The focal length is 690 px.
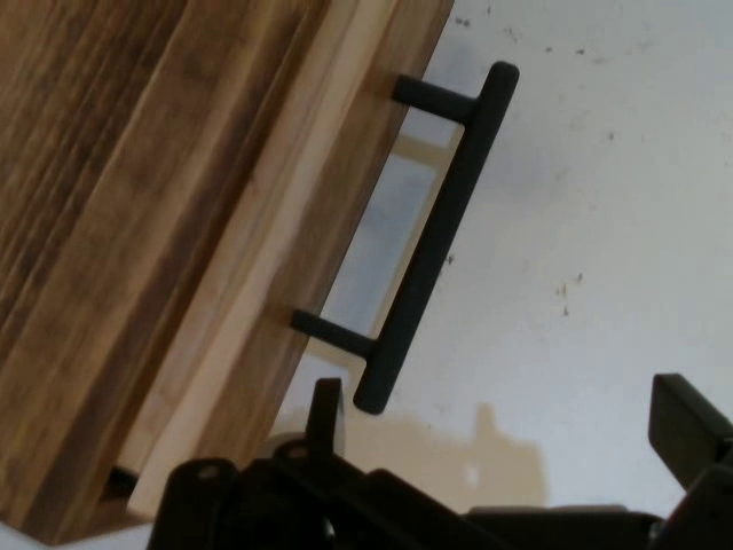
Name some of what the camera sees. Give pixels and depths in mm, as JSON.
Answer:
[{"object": "handle", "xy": [435, 235], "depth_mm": 323}]

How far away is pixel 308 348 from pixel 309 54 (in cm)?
16.7

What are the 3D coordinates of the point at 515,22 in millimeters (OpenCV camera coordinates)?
(91, -154, 427)

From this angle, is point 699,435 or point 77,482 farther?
point 77,482

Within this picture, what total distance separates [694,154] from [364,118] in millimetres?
201

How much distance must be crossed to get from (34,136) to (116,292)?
7.7 centimetres

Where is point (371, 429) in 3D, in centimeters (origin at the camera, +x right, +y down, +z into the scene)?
(0.2, 8.4, 37.6)

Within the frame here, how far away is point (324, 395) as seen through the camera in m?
0.159

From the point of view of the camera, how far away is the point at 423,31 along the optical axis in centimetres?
35.9

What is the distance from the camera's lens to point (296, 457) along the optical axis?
0.410 ft

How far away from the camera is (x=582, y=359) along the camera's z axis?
14.70 inches

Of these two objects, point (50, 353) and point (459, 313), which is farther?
point (459, 313)

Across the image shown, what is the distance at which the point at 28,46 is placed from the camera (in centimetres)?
29.5

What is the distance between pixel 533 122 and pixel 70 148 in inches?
10.04

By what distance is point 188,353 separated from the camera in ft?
0.900

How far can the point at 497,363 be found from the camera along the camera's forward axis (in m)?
0.377

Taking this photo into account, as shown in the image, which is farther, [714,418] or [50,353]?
[50,353]

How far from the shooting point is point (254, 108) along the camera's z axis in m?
0.277
